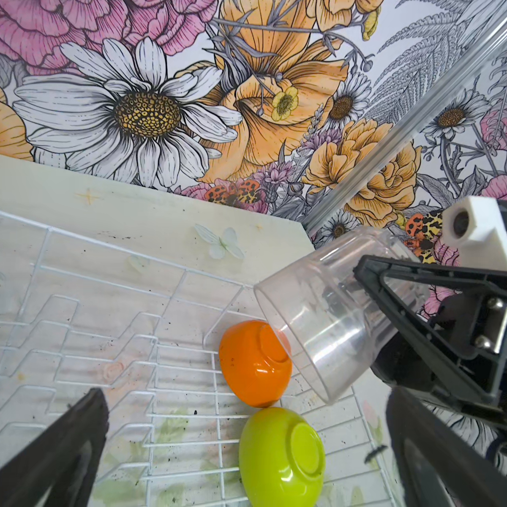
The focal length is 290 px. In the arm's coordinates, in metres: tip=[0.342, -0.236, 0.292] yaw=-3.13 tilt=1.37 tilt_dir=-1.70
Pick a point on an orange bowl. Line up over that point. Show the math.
Orange bowl: at (254, 361)
Where the gripper would land: below the picture
Error right in the picture ≈ 0.151 m
Error up in the picture ≈ 0.153 m
Picture right, in the arm's axes = (cos(yaw), sin(yaw)) = (cos(-3.13), sin(-3.13)) = (-1.000, -0.012)
Picture up, in the arm's axes = (-sin(yaw), cos(yaw)) = (0.012, -1.000)
Move = error right × picture right + error up × picture up = 0.151 × (-1.000, -0.012) + 0.153 × (0.012, -1.000) = (-0.149, -0.155) m
Goal = tip + move = (0.342, -0.236) + (-0.149, -0.155) = (0.193, -0.391) m
Distance to move = √((-0.149)² + (-0.155)²) = 0.215 m
Lined up already (within 0.02 m)? 0.215 ≥ 0.02, so no
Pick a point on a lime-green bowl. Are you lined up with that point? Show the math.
Lime-green bowl: at (282, 460)
Where the gripper would land: below the picture
Error right in the picture ≈ 0.184 m
Error up in the picture ≈ 0.055 m
Picture right, in the arm's axes = (cos(yaw), sin(yaw)) = (cos(-3.13), sin(-3.13)) = (-1.000, -0.012)
Picture up, in the arm's axes = (-sin(yaw), cos(yaw)) = (0.012, -1.000)
Move = error right × picture right + error up × picture up = 0.184 × (-1.000, -0.012) + 0.055 × (0.012, -1.000) = (-0.183, -0.057) m
Goal = tip + move = (0.342, -0.236) + (-0.183, -0.057) = (0.159, -0.293) m
Distance to move = √((-0.183)² + (-0.057)²) = 0.192 m
Lined up (within 0.02 m)? 0.192 ≥ 0.02, so no
